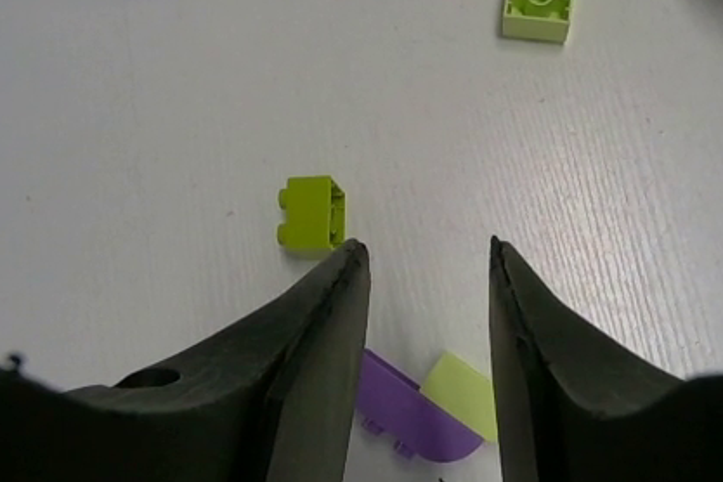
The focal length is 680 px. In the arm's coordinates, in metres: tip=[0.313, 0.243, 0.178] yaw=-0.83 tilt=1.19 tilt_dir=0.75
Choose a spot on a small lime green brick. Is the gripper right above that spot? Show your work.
Small lime green brick: pixel (311, 201)
Going straight down, the gripper lands at: (450, 328)
Error right in the image ≈ -0.060 m
Error up in the image ≈ 0.050 m
Image right, in the arm's axes = (cos(yaw), sin(yaw)) = (cos(-0.83), sin(-0.83)) = (0.675, -0.738)
Image up, in the arm's axes = (-sin(yaw), cos(yaw)) = (0.738, 0.675)
Move = error right × image right + error up × image up = -0.060 × (0.675, -0.738) + 0.050 × (0.738, 0.675) = (-0.004, 0.078) m
Goal = tip + move = (0.313, 0.243) + (-0.004, 0.078) = (0.309, 0.321) m
Distance to move = √((-0.004)² + 0.078²) = 0.078 m
Lined up (within 0.02 m)? 0.078 ≥ 0.02, so no
